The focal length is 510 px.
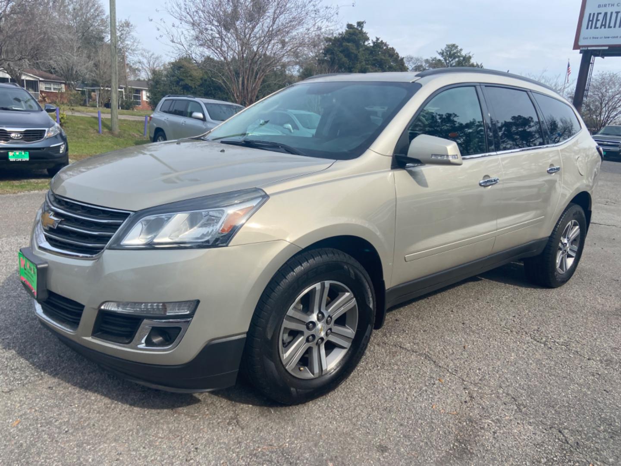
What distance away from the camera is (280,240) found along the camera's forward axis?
241 centimetres

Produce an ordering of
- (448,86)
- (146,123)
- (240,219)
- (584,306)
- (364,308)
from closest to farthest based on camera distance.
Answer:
(240,219)
(364,308)
(448,86)
(584,306)
(146,123)

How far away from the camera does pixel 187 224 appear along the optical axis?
2299 mm

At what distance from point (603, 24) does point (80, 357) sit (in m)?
37.9

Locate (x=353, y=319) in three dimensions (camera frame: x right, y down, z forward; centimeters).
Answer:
(24, 50, 292)

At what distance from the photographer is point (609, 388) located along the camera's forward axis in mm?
3119

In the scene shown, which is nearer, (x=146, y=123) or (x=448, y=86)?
(x=448, y=86)

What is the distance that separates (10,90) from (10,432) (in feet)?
29.2

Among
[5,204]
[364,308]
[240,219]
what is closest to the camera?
[240,219]

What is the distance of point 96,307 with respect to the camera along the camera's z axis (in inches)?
91.6

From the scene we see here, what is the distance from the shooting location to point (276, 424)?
2551 mm

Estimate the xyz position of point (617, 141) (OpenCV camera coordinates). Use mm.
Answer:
(14249, -4236, 23781)

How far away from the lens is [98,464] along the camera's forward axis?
2193 mm

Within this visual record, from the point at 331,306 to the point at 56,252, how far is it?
4.68ft

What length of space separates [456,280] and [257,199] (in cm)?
198

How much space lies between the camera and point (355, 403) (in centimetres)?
278

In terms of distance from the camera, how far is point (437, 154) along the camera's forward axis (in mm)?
2934

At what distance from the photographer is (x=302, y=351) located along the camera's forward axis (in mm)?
2662

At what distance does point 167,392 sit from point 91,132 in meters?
16.9

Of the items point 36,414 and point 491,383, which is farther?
point 491,383

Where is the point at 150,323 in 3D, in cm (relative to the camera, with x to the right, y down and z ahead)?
(-71, 40, 227)

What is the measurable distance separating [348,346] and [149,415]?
1.10m
